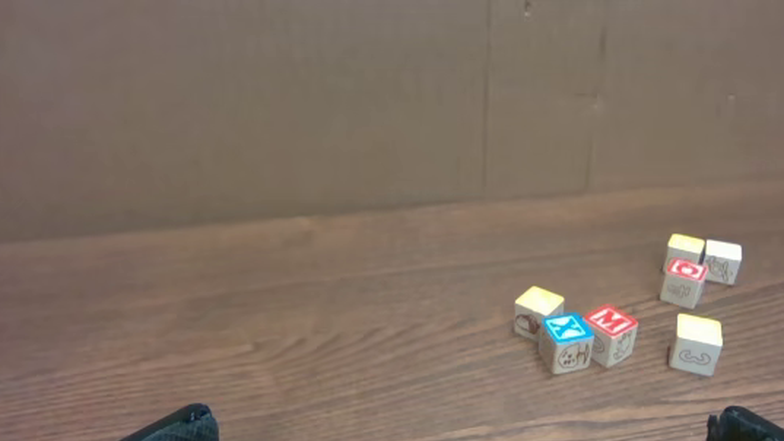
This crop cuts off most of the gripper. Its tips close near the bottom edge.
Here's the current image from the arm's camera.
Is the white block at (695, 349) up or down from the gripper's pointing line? down
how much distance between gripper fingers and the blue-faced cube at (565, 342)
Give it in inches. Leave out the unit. 10.0
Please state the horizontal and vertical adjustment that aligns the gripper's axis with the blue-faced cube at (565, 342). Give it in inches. 3.0 right, then 4.9 down
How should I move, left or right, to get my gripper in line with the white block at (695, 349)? right
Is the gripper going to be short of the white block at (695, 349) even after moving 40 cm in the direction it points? No.
